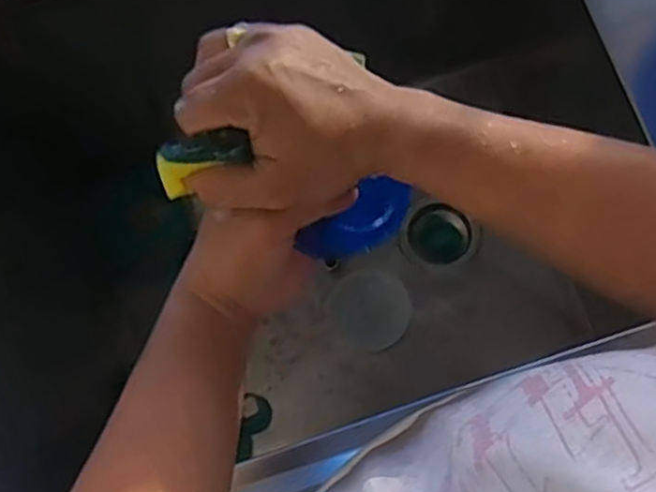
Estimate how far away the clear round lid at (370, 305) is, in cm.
91.1
